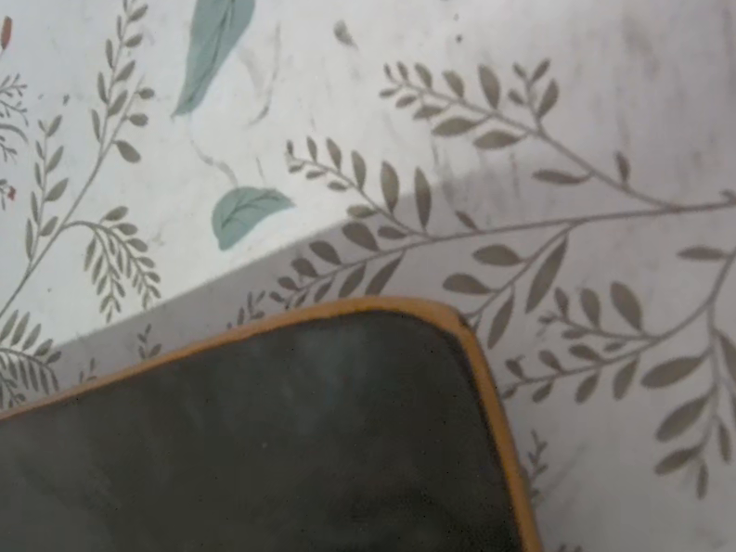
**pixel [66, 13] or pixel [550, 422] nearer to camera**
pixel [550, 422]

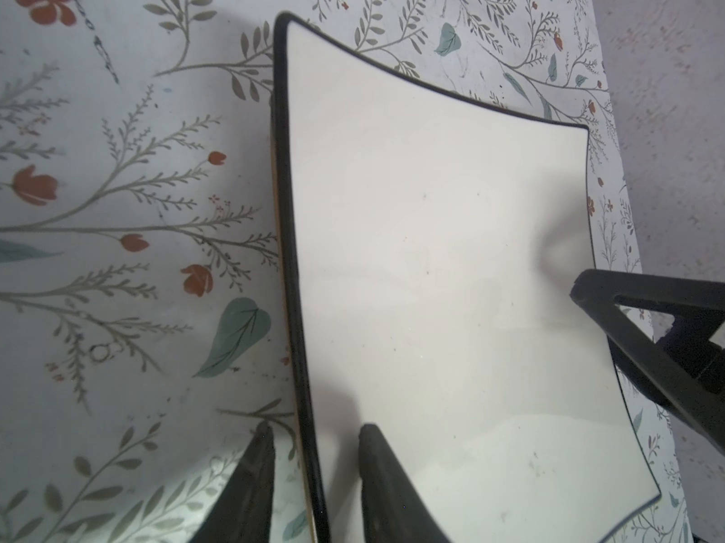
**pixel [457, 32] or pixel [303, 249] nearer to camera**
pixel [303, 249]

